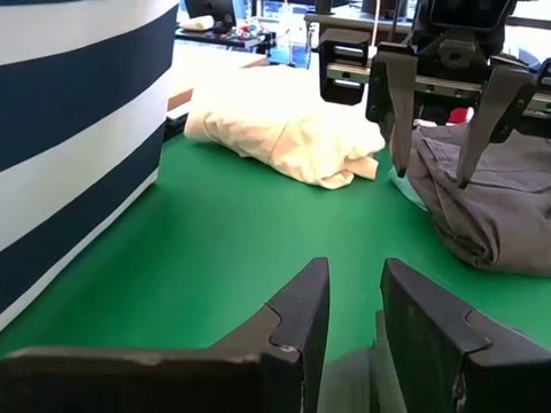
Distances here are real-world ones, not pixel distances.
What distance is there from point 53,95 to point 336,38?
192 mm

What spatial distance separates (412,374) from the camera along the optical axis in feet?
0.248

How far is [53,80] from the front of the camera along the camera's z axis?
0.828ft

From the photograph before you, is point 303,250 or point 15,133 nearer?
point 15,133

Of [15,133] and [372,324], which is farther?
[372,324]

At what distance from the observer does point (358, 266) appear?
381 mm

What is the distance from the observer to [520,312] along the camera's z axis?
327 millimetres

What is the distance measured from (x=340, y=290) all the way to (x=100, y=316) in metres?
0.212

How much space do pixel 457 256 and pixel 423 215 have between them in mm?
91

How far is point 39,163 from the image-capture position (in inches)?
10.73

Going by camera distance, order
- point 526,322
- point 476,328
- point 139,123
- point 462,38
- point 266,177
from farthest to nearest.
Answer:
point 266,177
point 139,123
point 526,322
point 462,38
point 476,328

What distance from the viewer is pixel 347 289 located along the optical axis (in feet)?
1.162

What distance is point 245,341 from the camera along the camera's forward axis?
60mm

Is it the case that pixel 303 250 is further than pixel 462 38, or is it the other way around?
pixel 303 250

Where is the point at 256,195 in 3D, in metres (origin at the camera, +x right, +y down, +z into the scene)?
(-0.024, -0.014, 0.497)

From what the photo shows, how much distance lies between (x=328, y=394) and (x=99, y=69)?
0.283 metres

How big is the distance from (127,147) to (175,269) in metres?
0.131

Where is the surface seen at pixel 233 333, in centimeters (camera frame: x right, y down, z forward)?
(-0.7, 2.2, 6.4)

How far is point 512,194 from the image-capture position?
0.370 m

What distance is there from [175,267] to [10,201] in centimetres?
15.3

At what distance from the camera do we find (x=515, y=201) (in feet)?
1.189

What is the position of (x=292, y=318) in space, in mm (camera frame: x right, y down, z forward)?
(3, 20, 68)

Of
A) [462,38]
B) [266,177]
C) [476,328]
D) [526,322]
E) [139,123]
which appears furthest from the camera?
[266,177]
